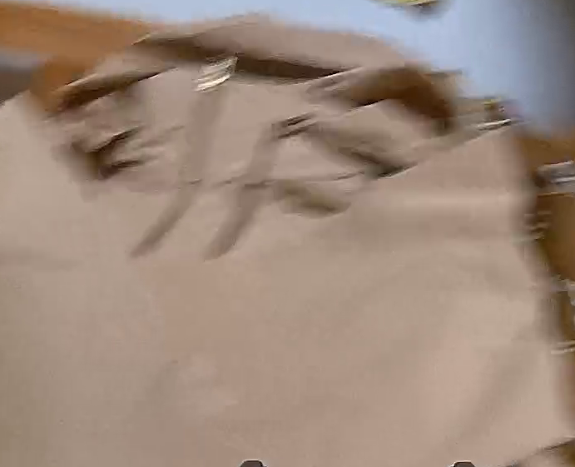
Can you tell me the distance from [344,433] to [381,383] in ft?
0.10

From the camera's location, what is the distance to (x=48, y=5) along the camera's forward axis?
1.751 feet

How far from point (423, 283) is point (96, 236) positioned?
168mm

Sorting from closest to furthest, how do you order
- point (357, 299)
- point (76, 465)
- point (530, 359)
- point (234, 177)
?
1. point (76, 465)
2. point (530, 359)
3. point (357, 299)
4. point (234, 177)

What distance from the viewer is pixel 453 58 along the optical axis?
590mm

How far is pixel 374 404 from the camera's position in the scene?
0.24 m

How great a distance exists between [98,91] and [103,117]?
0.121ft

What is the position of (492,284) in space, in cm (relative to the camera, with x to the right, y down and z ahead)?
(9.9, 2.3, 29.0)

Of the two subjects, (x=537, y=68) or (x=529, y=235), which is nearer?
(x=529, y=235)

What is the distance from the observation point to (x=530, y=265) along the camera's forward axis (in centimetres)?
30.3

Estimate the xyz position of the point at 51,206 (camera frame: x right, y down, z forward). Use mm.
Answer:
(-127, -17, 320)

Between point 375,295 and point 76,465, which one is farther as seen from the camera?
point 375,295

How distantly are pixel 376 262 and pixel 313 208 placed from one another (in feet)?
0.23

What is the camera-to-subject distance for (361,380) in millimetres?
252

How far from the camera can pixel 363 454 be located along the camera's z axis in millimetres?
221

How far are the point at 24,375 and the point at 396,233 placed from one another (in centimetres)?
20.1

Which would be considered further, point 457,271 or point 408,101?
point 408,101

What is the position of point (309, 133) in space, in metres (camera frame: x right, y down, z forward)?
(0.014, -0.069, 0.424)

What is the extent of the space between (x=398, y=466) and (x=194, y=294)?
137 mm

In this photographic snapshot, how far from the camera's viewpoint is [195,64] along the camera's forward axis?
0.47 metres

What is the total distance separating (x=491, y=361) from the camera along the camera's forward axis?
0.817 feet

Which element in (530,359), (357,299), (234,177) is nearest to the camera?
(530,359)

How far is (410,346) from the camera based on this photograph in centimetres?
26.4
